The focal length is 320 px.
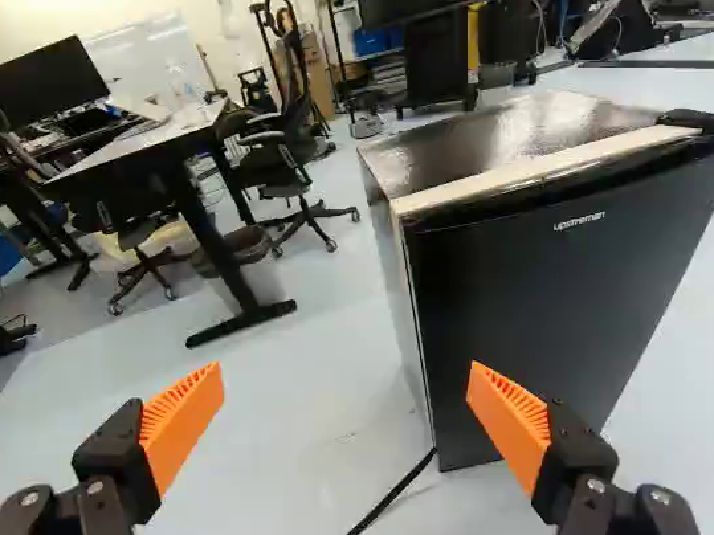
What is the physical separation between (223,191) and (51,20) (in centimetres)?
285.7

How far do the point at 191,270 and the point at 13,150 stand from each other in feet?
3.611

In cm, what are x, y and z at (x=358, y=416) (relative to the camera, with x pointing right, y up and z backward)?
(0.5, -51.6, -104.8)

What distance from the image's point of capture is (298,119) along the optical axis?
1667 millimetres

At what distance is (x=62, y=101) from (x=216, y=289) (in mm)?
1255

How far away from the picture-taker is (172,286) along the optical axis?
2.091 m

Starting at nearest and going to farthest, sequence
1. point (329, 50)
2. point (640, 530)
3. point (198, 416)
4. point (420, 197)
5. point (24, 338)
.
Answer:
point (640, 530)
point (198, 416)
point (420, 197)
point (24, 338)
point (329, 50)

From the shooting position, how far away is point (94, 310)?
2106 mm

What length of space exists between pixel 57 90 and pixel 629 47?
571.9 cm

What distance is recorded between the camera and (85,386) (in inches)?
58.86

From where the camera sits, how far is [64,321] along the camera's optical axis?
6.880 ft

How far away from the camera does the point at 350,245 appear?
1.976m

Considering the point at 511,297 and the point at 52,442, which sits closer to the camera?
the point at 511,297

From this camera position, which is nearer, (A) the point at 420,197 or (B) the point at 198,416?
(B) the point at 198,416

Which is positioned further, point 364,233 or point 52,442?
point 364,233

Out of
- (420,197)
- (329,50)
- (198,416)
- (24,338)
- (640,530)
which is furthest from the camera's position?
(329,50)

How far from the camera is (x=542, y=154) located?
485 mm

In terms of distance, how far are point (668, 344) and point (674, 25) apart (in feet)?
18.301

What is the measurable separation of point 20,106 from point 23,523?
89.78 inches

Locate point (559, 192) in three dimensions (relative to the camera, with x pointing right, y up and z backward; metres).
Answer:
(0.267, 0.097, -0.433)

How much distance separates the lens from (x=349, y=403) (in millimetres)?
1098

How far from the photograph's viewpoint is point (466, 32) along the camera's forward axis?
3661mm

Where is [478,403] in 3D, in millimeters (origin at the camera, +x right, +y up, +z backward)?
(66, -74, -167)
